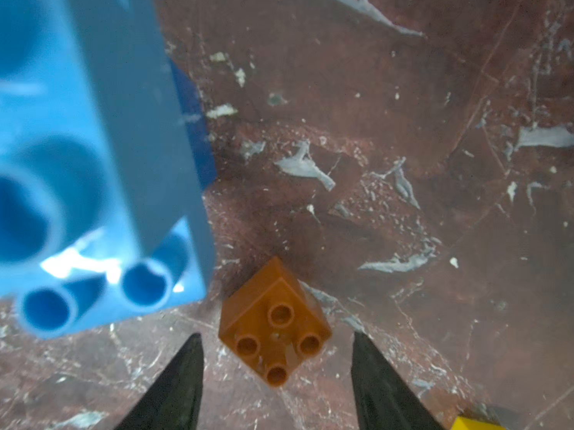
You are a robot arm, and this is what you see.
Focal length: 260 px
(1) In the gripper frame, how far must I translate up or down so I'm aligned with the orange brick seen at column 274, row 328?
Solution: 0.6 cm up.
(2) Please tell me the depth of the orange brick seen at column 274, row 328 as seen from the camera.
Solution: 9.5 cm.
